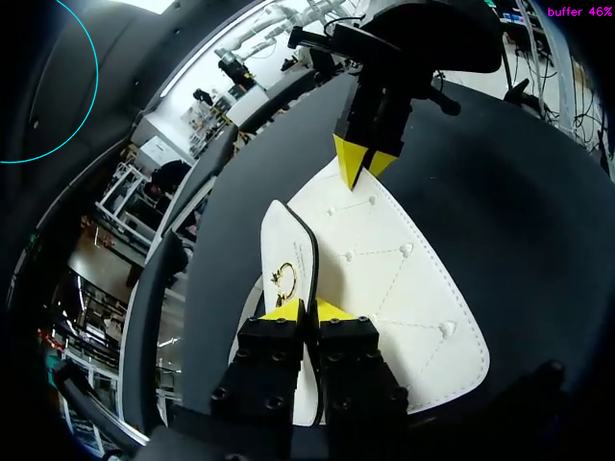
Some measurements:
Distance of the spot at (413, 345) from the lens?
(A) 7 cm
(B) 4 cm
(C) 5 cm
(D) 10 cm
(A)
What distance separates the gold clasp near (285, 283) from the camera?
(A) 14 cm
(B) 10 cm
(A)
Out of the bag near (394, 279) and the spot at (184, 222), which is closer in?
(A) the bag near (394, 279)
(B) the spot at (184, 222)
(A)
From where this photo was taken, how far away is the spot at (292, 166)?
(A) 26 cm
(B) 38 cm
(B)
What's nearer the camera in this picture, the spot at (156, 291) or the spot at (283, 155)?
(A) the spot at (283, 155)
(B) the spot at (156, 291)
(A)
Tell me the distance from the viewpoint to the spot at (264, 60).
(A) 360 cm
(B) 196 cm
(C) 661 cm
(A)
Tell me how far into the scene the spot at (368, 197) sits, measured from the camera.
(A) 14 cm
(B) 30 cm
(A)
